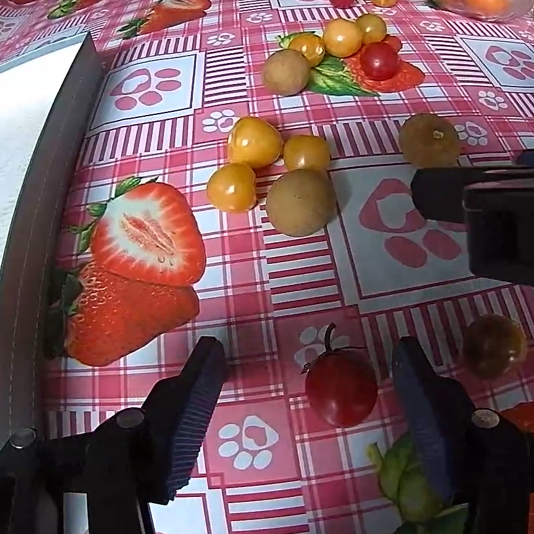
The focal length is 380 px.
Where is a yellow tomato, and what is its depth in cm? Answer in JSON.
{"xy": [254, 140], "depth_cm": 15.3}
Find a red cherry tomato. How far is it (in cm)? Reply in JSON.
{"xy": [377, 59], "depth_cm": 19.2}
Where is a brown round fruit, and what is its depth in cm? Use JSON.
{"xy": [429, 140], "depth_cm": 15.1}
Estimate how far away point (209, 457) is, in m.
0.107
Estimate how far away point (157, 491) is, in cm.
6.2
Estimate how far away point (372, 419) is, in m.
0.114
